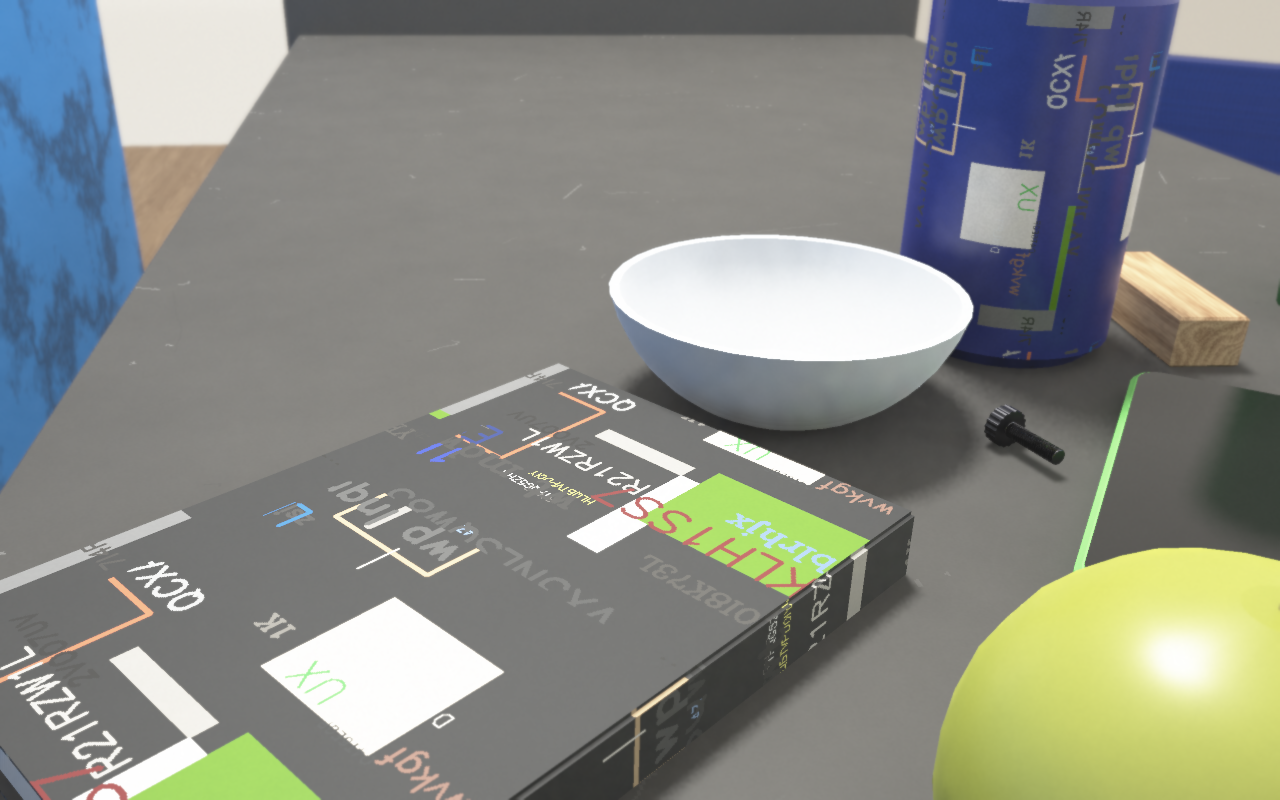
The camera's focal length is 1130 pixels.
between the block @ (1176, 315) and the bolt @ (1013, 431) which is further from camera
The block
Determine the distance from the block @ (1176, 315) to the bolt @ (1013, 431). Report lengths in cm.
Approximately 10.3 cm
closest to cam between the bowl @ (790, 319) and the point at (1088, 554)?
The point at (1088, 554)
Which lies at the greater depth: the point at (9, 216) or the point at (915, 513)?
The point at (9, 216)
